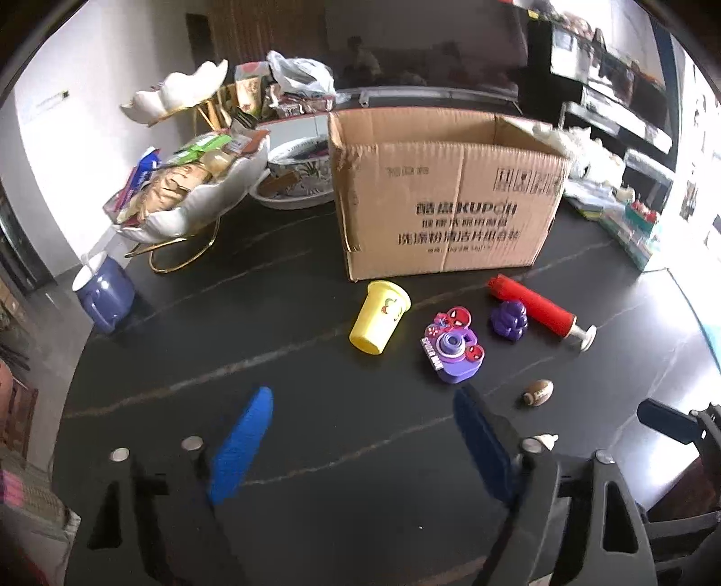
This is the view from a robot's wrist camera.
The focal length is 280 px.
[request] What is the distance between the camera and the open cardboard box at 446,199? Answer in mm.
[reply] roughly 221 mm
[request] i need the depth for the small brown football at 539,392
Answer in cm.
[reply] roughly 19.0 cm
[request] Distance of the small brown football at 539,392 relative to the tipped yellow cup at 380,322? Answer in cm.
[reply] roughly 15.0 cm
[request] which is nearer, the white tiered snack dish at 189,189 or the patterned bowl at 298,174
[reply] the white tiered snack dish
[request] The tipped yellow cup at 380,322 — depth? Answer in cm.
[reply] roughly 23.0 cm
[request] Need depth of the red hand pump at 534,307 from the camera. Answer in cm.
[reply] roughly 24.3 cm
